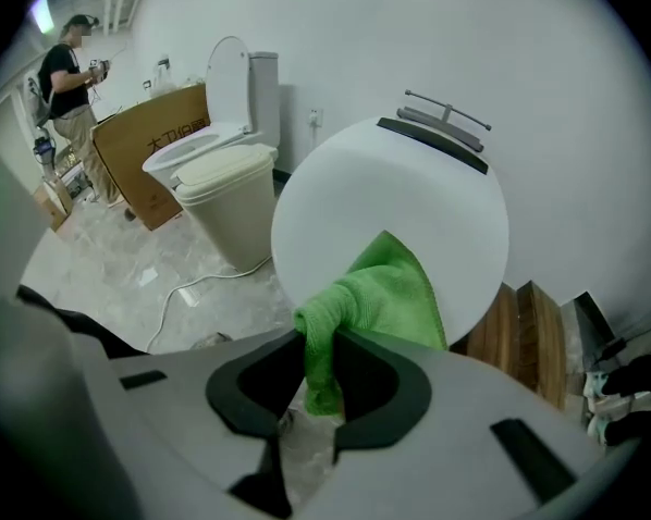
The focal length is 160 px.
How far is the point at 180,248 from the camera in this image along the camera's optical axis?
65.8 cm

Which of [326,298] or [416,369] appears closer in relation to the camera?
[416,369]

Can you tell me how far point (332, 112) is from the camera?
54.7 cm

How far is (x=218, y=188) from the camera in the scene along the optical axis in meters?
0.32

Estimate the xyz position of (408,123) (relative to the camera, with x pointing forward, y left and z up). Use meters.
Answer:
(0.312, -0.214, 0.343)

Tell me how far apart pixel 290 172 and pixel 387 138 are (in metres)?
0.77

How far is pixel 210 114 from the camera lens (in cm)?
54.7

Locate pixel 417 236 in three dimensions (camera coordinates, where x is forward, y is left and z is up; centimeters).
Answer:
(17.8, -10.8, 2.7)

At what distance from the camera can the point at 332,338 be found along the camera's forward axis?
9.7 centimetres

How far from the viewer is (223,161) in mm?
353

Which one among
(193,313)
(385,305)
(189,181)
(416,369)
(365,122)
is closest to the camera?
(416,369)

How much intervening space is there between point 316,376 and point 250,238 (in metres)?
0.52

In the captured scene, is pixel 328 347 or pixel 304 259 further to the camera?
pixel 304 259

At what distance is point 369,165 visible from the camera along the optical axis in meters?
0.24

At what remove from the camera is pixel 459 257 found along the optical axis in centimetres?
16.5

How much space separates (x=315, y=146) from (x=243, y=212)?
21.55 inches

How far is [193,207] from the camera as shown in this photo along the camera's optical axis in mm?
314

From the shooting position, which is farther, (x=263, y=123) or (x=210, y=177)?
(x=263, y=123)

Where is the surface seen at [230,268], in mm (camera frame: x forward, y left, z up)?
(634, 400, -38)

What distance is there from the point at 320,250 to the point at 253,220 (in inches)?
15.84

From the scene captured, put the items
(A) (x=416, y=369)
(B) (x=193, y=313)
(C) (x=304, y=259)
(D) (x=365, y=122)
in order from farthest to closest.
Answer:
1. (B) (x=193, y=313)
2. (D) (x=365, y=122)
3. (C) (x=304, y=259)
4. (A) (x=416, y=369)

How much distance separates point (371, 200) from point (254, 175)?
337 mm

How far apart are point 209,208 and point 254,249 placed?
0.25m
